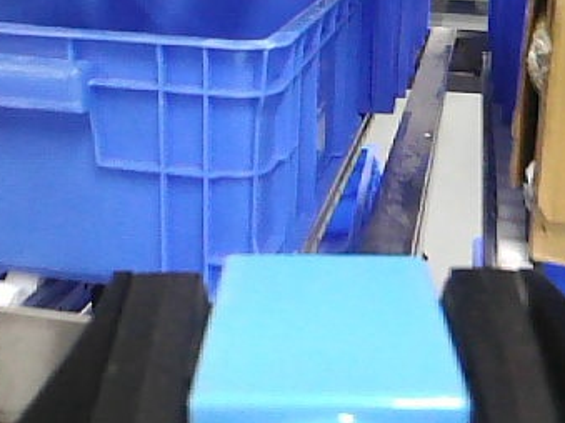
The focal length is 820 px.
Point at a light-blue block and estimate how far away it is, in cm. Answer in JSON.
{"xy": [330, 400], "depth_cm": 9.0}
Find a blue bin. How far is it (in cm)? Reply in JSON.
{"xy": [105, 112], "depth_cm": 47.0}
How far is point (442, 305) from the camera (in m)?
0.107
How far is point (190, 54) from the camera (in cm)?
45.0
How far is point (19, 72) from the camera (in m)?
0.451
